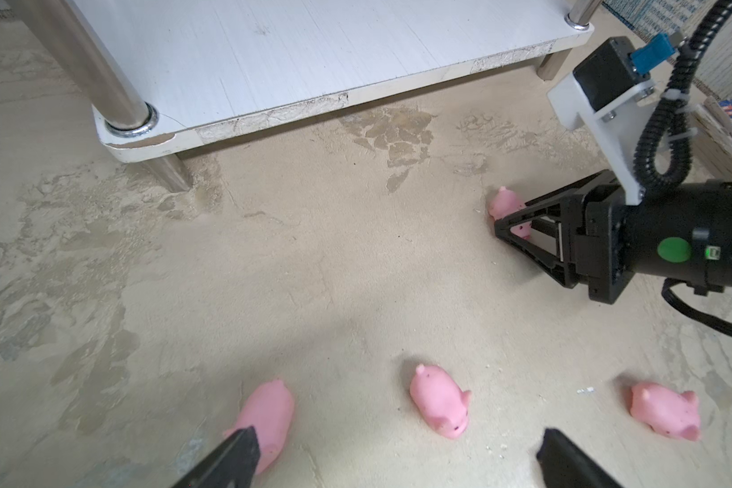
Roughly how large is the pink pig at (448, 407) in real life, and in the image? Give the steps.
True size ≈ 4.4 cm
Edges: (413, 379), (468, 423)
Size in pixels = sqrt((468 - 413)^2 + (423 - 379)^2) = 70 px
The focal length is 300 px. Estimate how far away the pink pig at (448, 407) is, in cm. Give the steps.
Depth = focal length * true size / size in pixels = 300 * 4.4 / 70 = 18.9 cm
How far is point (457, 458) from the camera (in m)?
0.21
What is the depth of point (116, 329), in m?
0.21
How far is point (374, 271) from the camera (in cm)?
25.5
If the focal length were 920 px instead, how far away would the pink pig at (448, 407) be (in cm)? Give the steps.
Depth = focal length * true size / size in pixels = 920 * 4.4 / 70 = 57.8 cm
